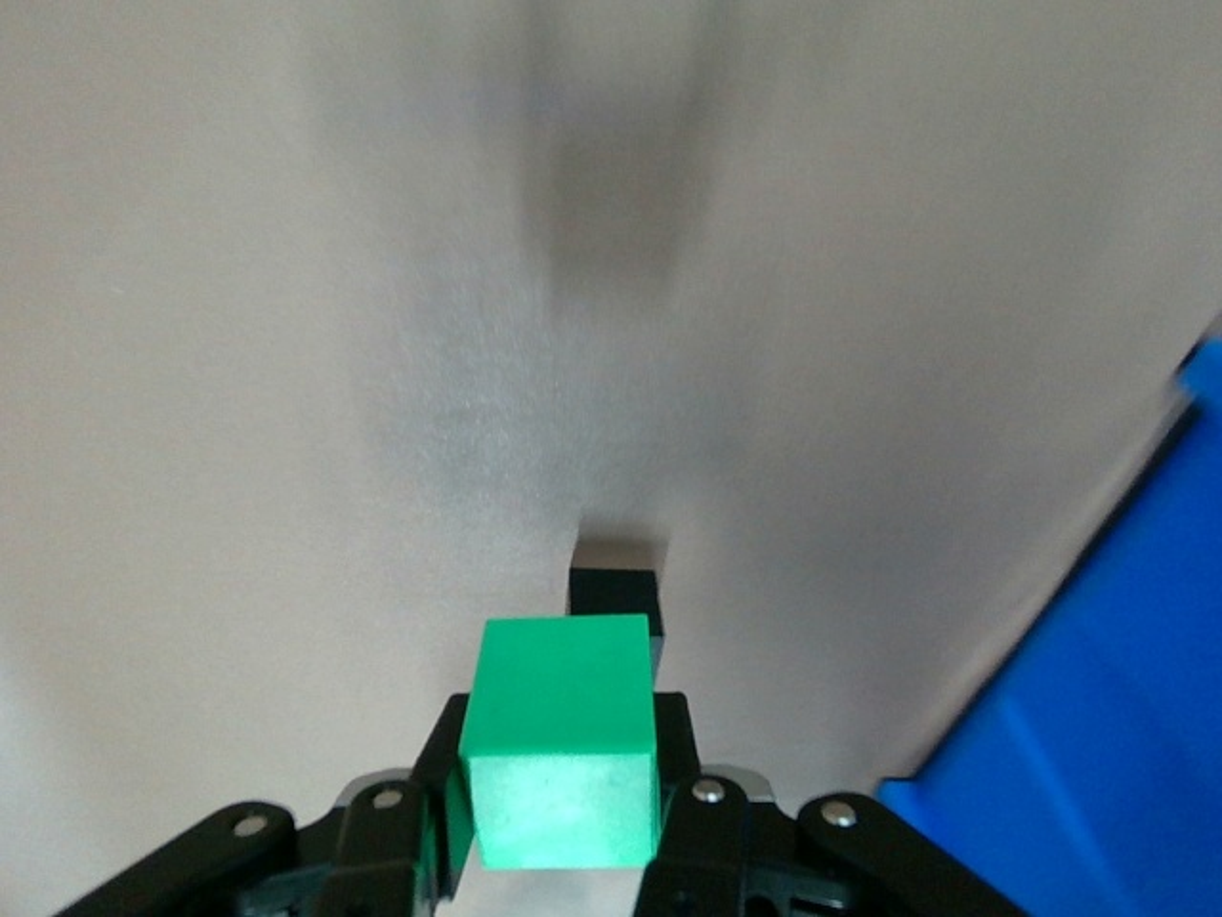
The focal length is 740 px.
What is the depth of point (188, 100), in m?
0.191
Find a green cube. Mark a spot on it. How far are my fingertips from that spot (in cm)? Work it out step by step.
Where the fingertips would meet: pixel (567, 730), depth ≈ 16.4 cm
Green cube: pixel (562, 736), depth ≈ 13.0 cm
Forward = object depth - fingertip depth = 13.0 - 16.4 = -3.4 cm
Right of the fingertips ≈ 0.1 cm
Down from the fingertips ≈ -1.1 cm
Distance = √(forward² + right² + down²) = √((-3.4)² + 0.1² + (-1.1)²) = 3.6 cm
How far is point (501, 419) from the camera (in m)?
0.255
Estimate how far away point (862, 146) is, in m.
0.207
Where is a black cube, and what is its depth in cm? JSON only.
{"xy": [619, 591], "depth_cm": 28.5}
